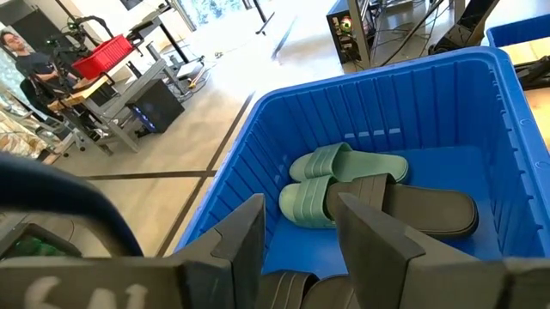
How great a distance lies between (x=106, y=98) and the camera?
3346 mm

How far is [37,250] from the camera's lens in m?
2.16

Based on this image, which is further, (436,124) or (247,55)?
(247,55)

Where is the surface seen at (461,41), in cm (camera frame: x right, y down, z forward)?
(36.7, -23.0, 54.8)

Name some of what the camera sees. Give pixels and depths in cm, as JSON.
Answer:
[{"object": "teal slides", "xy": [345, 172], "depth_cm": 60.5}]

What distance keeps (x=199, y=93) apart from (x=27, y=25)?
2.34 metres

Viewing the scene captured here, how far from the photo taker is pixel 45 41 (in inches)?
142.51

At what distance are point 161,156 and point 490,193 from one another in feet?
10.10

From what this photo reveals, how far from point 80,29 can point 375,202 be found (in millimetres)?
4248

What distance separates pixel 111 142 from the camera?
3.89 m

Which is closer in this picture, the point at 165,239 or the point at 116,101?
the point at 165,239

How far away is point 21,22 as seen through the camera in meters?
3.57

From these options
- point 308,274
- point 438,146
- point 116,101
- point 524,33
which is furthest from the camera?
point 116,101

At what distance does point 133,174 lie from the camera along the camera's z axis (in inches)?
120.05

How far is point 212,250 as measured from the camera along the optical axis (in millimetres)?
62

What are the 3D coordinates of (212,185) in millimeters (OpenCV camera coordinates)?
(-110, 49, 478)

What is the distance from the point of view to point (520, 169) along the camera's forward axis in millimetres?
287

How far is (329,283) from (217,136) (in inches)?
101.24
